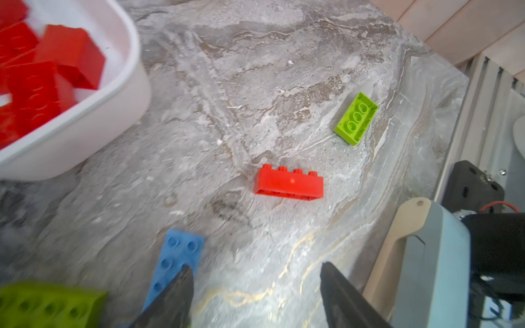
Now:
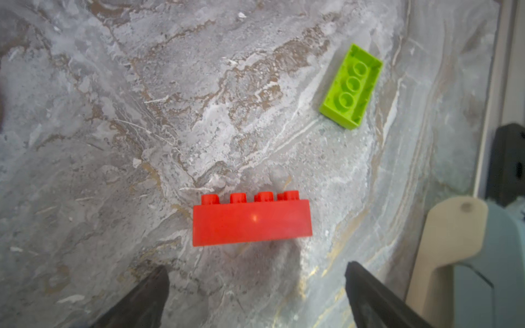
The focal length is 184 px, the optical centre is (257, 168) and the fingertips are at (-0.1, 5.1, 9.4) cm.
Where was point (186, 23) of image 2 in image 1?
[256, 62]
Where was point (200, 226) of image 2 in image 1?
[262, 179]
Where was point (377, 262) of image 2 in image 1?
[361, 232]
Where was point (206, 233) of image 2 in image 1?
[263, 183]
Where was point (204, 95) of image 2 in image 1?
[262, 109]
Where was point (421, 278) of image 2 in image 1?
[387, 246]
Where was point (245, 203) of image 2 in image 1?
[287, 172]
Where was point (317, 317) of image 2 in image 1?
[318, 257]
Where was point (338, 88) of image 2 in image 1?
[347, 118]
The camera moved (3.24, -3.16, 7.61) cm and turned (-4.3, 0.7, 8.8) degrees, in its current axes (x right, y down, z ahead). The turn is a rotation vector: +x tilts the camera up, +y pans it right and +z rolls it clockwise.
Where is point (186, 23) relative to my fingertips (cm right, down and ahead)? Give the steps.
Same point in image 1: (256, 62)
Lens distortion: small
Corrected for the turn = (256, 62) rotated by (4.3, -0.7, -8.8) degrees = (236, 44)
Disparity in x = 236 - 186 = 50 px
Pixels from centre = 236 - 257 = -21 px
Depth = (focal length * move right - pixels from centre * move ahead) / disparity = (184 * 3.24 - (-21) * 7.61) / 50 = (596.16 - (-159.81)) / 50 = 755.97 / 50 = 15.1 cm
Right of the camera ~ -5.8 cm
Down from the camera ~ -11.2 cm
Offset = (right, down, depth) - fingertips = (-5.8, -11.2, 15.1) - (-0.1, 5.1, 9.4) = (-5.7, -16.3, 5.7) cm
Would the fingertips close on that exact spot? no
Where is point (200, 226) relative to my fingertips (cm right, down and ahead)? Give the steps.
Same point in image 1: (262, 179)
Lens distortion: small
Corrected for the turn = (262, 179) rotated by (4.3, -0.7, -8.8) degrees = (260, 165)
Disparity in y = 165 - 226 = -61 px
Pixels from centre = 165 - 168 = -3 px
Depth = (focal length * move down - pixels from centre * move ahead) / disparity = (184 * (-3.16) - (-3) * 7.61) / (-61) = (-581.44 - (-22.83)) / (-61) = -558.61 / (-61) = 9.2 cm
Right of the camera ~ -2.8 cm
Down from the camera ~ 2.7 cm
Offset = (right, down, depth) - fingertips = (-2.8, 2.7, 9.2) - (-0.1, 5.1, 9.4) = (-2.7, -2.4, -0.2) cm
Would the fingertips close on that exact spot? no
